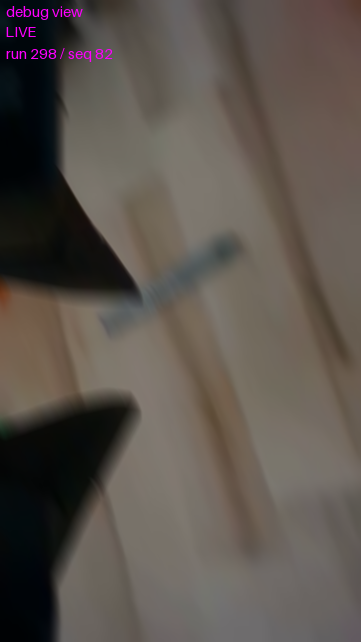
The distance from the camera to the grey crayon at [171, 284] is 17.2 centimeters.
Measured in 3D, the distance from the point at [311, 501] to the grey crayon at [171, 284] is 12.2 centimeters.
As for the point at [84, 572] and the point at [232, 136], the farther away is the point at [84, 572].
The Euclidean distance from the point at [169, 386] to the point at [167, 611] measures 12.1 centimeters.
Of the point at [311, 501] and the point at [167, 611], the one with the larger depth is the point at [167, 611].
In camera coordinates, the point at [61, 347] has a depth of 20.5 centimeters.
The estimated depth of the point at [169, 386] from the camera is 17.4 centimeters.
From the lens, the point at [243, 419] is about 15.8 centimeters away.
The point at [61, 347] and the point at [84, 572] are 13.7 centimeters apart.
